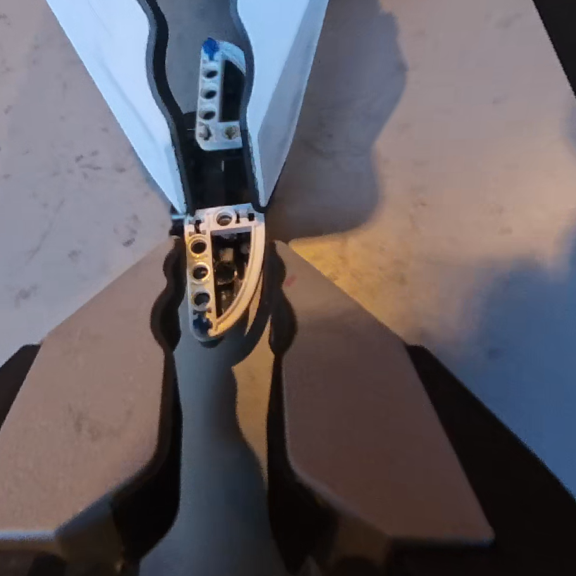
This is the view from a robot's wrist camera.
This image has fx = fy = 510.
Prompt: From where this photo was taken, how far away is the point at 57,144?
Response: about 0.183 meters

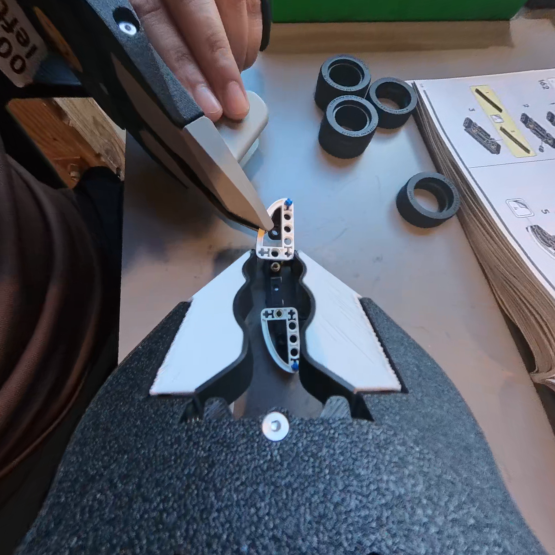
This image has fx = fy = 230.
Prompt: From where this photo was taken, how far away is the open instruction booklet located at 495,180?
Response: about 0.177 meters

